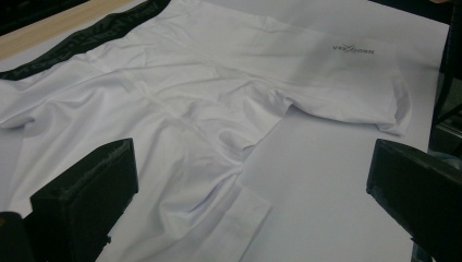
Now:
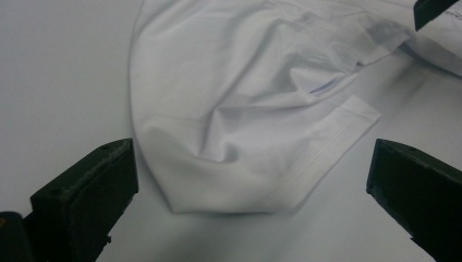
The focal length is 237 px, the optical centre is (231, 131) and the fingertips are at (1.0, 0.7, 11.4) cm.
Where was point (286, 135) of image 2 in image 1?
out of view
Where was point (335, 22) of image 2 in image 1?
[222, 103]
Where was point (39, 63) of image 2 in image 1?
out of view
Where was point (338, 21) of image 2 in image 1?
[226, 100]
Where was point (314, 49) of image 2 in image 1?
[200, 147]
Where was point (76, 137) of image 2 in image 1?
out of view
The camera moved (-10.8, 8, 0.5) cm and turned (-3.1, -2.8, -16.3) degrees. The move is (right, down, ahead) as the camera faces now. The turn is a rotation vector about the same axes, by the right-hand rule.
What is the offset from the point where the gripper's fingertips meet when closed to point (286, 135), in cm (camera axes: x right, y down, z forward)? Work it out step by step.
Match in image 1: out of view, so can't triangulate
Estimated depth ≈ 18.5 cm
Right of the camera = (x - centre x) × depth / focal length = (286 - 231) × 18.5 / 237 = 4.3 cm
Down from the camera = (y - centre y) × depth / focal length = (135 - 131) × 18.5 / 237 = 0.3 cm
From the fingertips = (right, down, depth) - fingertips = (4.3, 0.3, 18.5) - (1.0, 0.7, 11.4) = (3.3, -0.4, 7.1) cm
Is that point where the fingertips would close? no
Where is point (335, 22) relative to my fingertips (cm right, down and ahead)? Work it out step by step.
Match in image 1: (222, 103)
Lens distortion: small
Corrected for the turn = (222, 103) rotated by (3.1, 2.8, 16.3) degrees = (244, 90)
Parallax in x = 244 - 335 = -91 px
Pixels from centre = 244 - 231 = 13 px
Depth = (focal length × move right - pixels from centre × move ahead) / parallax = (237 × (-10.8) - 13 × 0.5) / (-91) = (-2559.6 - 6.5) / (-91) = -2566.1 / (-91) = 28.2 cm
Right of the camera = (x - centre x) × depth / focal length = (335 - 231) × 28.2 / 237 = 12.4 cm
Down from the camera = (y - centre y) × depth / focal length = (22 - 131) × 28.2 / 237 = -13.0 cm
From the fingertips = (right, down, depth) - fingertips = (12.4, -13.0, 28.2) - (1.0, 0.7, 11.4) = (11.4, -13.7, 16.8) cm
Is that point where the fingertips would close? no
